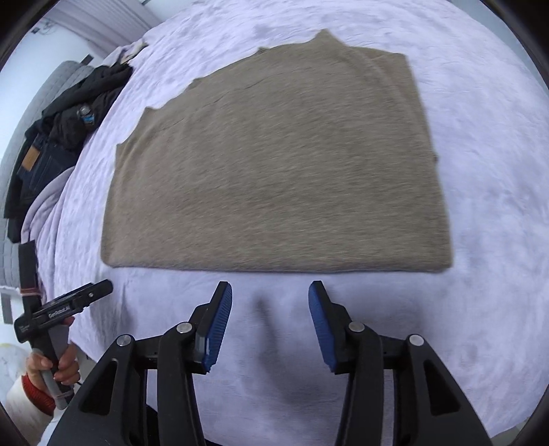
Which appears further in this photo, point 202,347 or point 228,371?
point 228,371

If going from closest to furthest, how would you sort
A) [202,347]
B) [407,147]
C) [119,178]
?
1. [202,347]
2. [407,147]
3. [119,178]

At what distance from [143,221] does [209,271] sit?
12.8 centimetres

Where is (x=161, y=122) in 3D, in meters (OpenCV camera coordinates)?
(-0.174, -0.179, 0.275)

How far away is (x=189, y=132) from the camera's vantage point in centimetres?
23.3

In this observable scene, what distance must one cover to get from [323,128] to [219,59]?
25.8 centimetres

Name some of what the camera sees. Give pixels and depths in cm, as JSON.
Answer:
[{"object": "sweater", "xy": [274, 178], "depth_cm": 16.9}]

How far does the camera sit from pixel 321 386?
0.397 feet

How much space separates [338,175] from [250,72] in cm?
19.3

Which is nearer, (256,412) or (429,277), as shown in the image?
(429,277)

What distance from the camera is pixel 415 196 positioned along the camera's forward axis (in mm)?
123

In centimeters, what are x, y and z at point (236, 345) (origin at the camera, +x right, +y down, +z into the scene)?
(-2.6, 8.9, 15.1)

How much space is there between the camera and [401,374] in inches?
2.00

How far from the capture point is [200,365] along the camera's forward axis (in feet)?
0.203

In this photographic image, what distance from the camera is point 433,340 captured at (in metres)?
0.098

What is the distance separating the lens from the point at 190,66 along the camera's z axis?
29.6cm

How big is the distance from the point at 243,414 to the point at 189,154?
27.5 cm

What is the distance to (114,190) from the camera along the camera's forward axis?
11.51 inches
